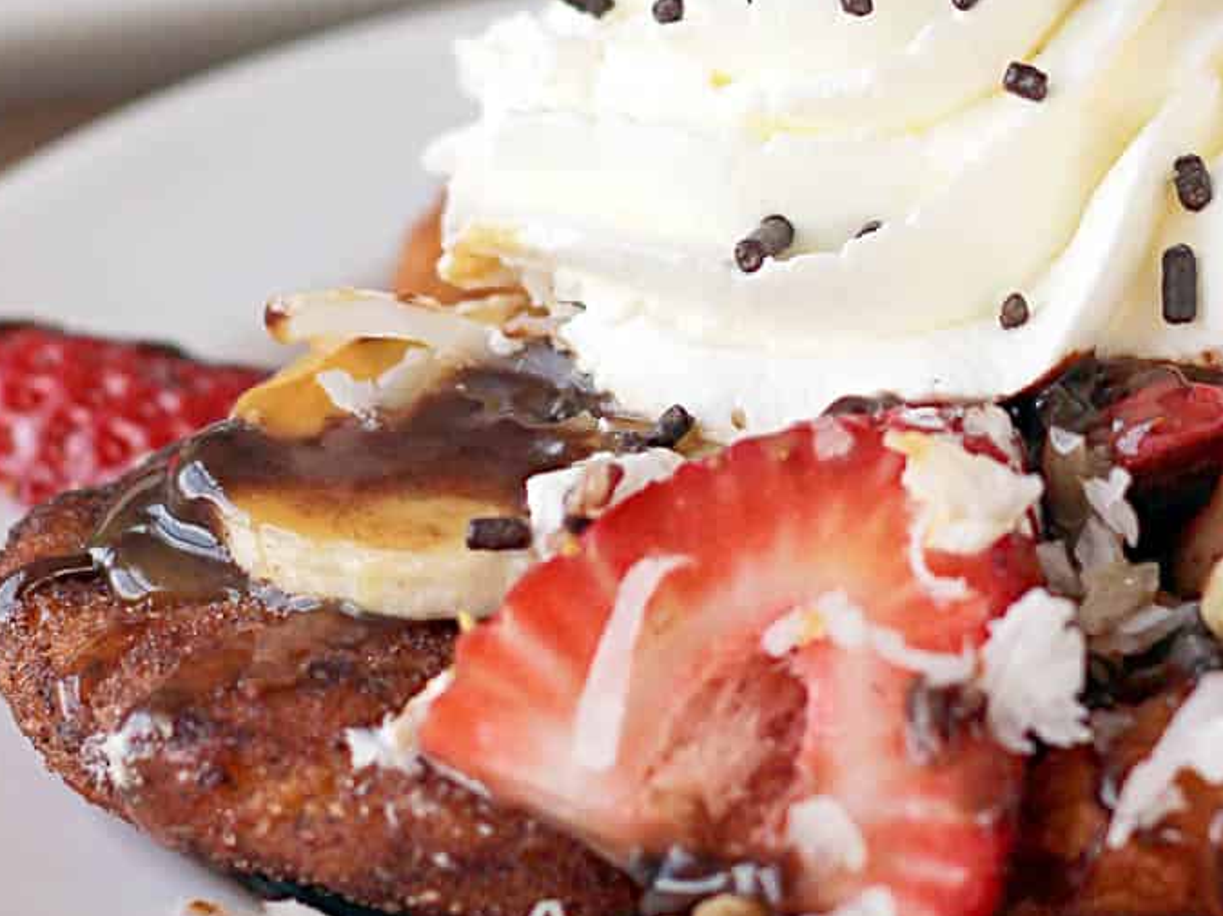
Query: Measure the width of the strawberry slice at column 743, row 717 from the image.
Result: 0.030 m
